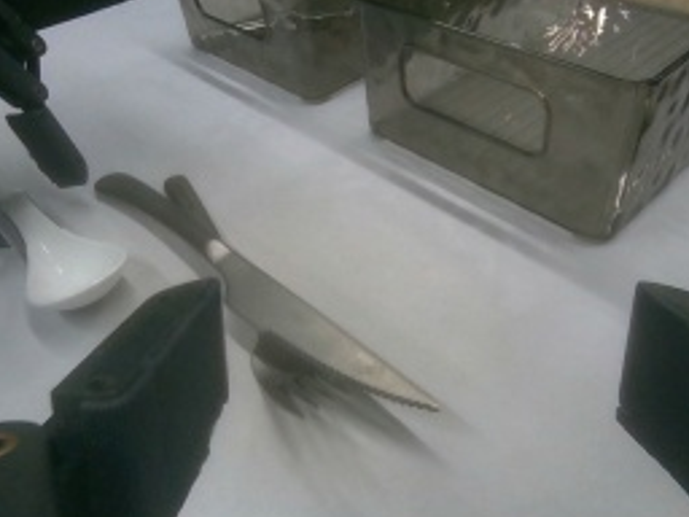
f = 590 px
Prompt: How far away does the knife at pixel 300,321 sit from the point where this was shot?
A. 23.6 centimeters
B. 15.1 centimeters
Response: A.

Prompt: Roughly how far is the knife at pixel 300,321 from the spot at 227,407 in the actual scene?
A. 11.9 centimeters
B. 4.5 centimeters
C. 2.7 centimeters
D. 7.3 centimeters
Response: B.

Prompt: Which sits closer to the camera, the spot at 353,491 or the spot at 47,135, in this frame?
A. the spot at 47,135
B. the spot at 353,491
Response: B.

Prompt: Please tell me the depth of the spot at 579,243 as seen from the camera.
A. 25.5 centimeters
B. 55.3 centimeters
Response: A.

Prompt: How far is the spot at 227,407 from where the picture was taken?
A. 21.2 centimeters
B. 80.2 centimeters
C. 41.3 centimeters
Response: A.

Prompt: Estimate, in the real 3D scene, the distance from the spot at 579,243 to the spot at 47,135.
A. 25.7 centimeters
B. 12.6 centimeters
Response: A.

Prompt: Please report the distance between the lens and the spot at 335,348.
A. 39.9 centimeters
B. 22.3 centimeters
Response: B.

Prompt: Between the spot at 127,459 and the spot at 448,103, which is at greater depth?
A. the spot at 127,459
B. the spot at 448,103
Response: B.

